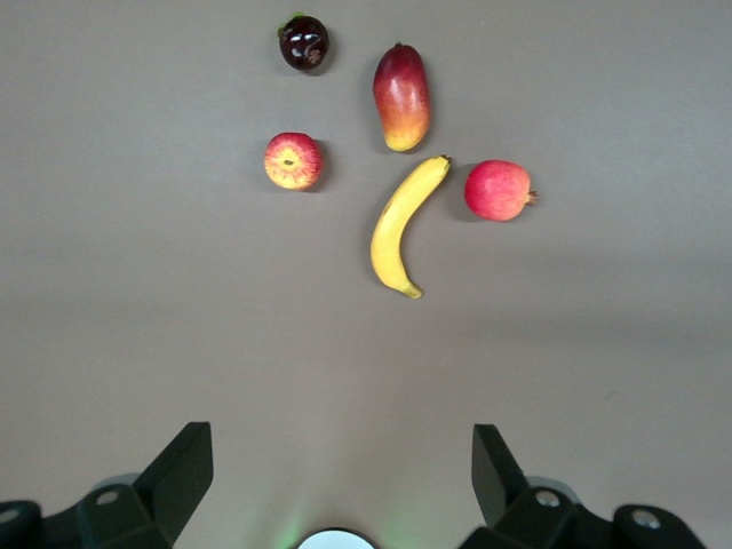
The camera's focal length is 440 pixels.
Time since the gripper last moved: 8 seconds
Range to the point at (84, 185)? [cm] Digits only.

62.8

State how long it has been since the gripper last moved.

8 seconds

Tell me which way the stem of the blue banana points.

The banana is yellow, not blue.

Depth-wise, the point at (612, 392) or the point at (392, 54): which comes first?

point at (392, 54)

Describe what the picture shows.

Several pieces of fruit or fruit-like objects, including a banana and a red apple, lie on a plain grey surface in front of a gripper's two black fingers.

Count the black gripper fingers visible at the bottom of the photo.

There are two black gripper fingers.

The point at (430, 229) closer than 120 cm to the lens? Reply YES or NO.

YES.

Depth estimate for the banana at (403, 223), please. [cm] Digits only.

57.3

